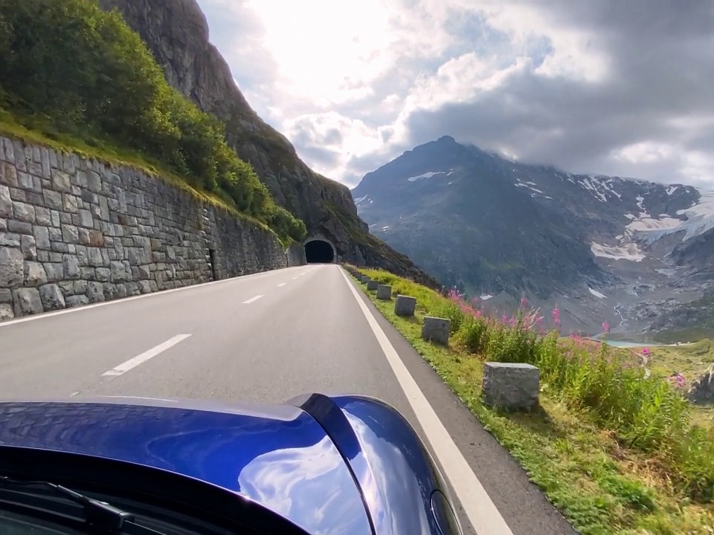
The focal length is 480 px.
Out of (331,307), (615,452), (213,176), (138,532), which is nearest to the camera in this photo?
(138,532)

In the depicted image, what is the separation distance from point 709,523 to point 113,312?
36.7 feet

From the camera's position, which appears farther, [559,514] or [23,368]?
[23,368]

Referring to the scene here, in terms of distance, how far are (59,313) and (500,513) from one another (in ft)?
34.9

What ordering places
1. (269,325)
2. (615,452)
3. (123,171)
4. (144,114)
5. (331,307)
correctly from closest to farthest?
(615,452), (269,325), (331,307), (123,171), (144,114)

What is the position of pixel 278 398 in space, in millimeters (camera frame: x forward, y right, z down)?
(4774, -759, 1292)

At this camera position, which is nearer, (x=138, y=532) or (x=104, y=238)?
(x=138, y=532)

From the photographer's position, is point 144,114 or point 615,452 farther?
point 144,114

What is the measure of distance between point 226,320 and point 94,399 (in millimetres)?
8265

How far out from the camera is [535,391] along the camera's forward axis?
4870 mm

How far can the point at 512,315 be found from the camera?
8.18 meters

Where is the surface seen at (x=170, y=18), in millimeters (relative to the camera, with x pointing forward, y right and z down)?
(73780, -27564, -37079)

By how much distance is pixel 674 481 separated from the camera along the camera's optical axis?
3534mm

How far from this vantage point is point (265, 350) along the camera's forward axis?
7.14 meters

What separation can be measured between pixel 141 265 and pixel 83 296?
4288mm

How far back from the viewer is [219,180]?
126ft

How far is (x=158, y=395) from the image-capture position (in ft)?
15.6

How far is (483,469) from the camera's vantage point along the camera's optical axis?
3517 millimetres

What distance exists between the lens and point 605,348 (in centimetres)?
591

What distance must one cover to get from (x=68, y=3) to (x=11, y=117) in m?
8.13

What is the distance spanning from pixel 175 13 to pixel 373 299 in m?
75.2

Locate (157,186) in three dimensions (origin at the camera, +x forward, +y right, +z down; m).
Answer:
(19.82, -7.93, -3.22)

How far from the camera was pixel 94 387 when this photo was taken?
4.94 metres
